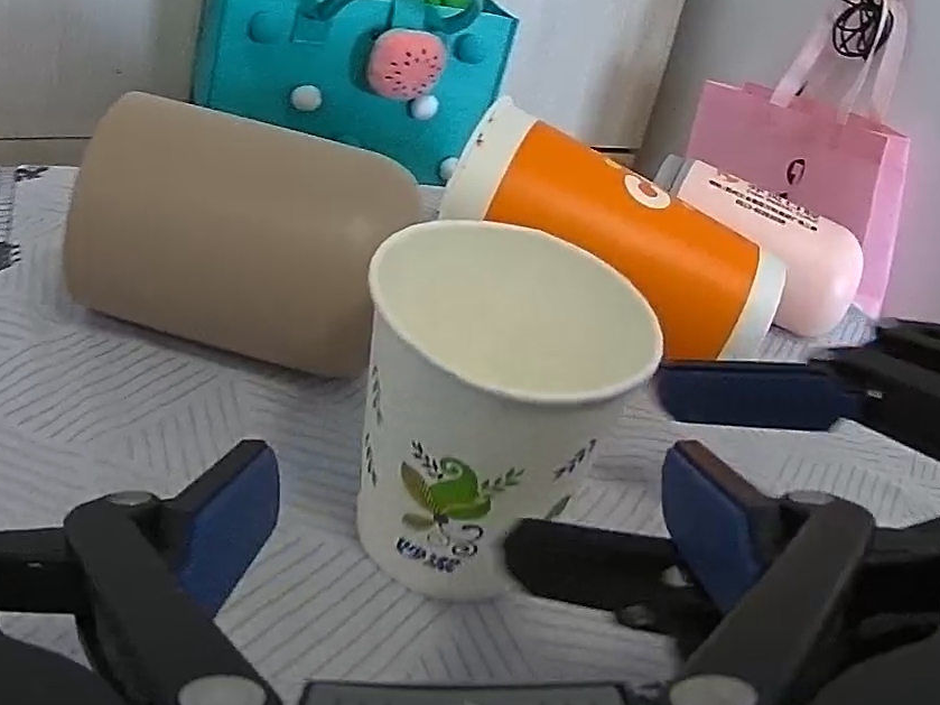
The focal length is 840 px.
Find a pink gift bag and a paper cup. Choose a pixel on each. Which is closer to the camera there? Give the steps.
Pink gift bag: at (822, 164), depth ≈ 89.8 cm
Paper cup: at (486, 433), depth ≈ 16.6 cm
Depths: 16.6 < 89.8
Answer: paper cup
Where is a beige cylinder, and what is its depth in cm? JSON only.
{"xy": [229, 231], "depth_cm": 24.0}
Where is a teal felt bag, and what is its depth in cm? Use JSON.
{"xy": [341, 40], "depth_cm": 72.6}
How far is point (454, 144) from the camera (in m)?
0.855
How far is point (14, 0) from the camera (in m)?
0.737
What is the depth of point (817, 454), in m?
0.306
